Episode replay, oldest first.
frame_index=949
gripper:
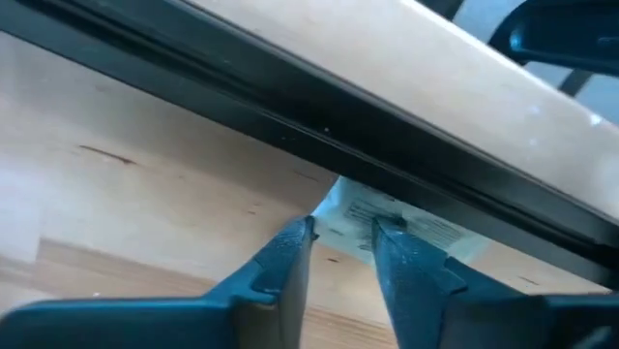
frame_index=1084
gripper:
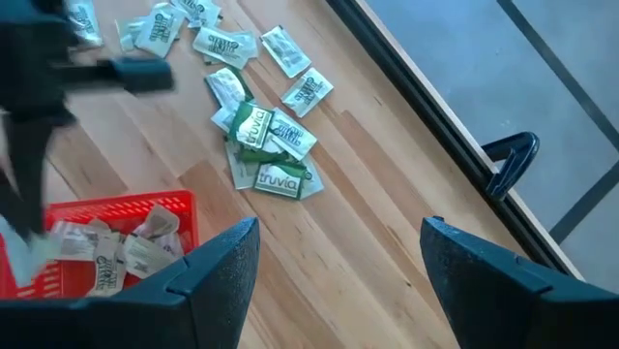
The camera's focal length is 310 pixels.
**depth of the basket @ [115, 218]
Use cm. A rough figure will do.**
31cm.

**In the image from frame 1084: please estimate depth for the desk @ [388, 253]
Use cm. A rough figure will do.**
I'd say 36cm.

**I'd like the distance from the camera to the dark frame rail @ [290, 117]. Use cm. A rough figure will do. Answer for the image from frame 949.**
Roughly 7cm.

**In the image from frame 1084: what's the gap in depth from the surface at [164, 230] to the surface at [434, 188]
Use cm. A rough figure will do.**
8cm, approximately.

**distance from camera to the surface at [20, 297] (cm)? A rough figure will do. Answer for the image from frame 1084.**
I'd estimate 27cm.

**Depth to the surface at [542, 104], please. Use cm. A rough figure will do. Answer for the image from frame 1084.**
It's roughly 138cm from the lens.

